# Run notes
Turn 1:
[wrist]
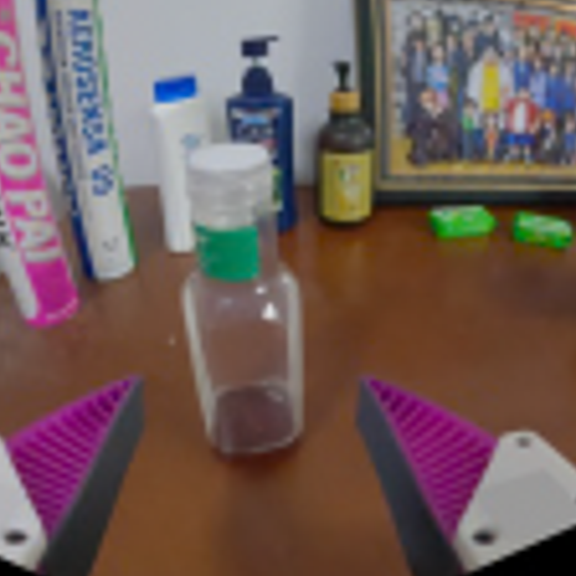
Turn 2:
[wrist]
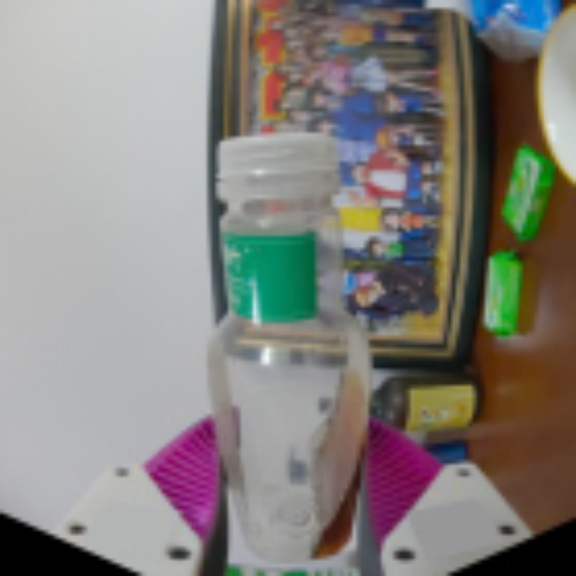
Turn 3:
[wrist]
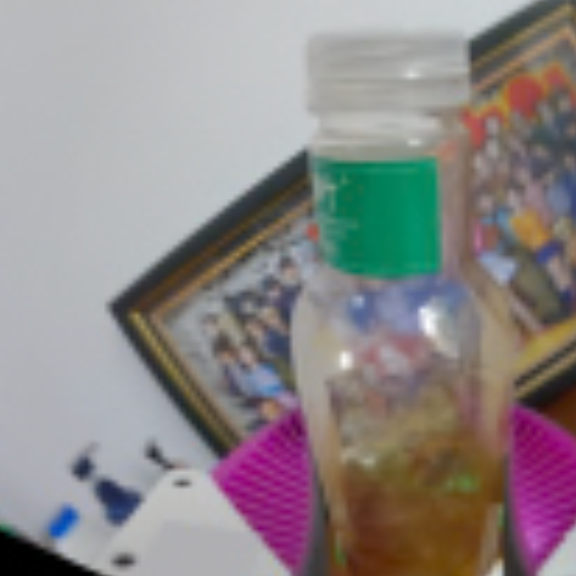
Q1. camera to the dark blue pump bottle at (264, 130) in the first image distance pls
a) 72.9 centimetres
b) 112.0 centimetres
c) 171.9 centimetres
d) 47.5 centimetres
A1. d

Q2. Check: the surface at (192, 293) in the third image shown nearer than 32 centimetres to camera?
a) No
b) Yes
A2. a

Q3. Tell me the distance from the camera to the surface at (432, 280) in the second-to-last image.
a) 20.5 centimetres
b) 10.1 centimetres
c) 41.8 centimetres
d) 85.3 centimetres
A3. c

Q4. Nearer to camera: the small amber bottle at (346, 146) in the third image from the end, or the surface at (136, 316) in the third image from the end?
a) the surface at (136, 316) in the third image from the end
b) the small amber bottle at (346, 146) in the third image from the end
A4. a

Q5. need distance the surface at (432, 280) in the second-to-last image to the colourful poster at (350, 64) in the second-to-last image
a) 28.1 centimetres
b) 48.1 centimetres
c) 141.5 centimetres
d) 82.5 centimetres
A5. a

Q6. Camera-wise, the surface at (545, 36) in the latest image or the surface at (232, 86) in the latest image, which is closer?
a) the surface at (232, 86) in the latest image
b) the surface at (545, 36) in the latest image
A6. b

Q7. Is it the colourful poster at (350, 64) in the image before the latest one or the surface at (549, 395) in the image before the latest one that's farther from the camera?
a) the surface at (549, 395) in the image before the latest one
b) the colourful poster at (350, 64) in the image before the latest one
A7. b

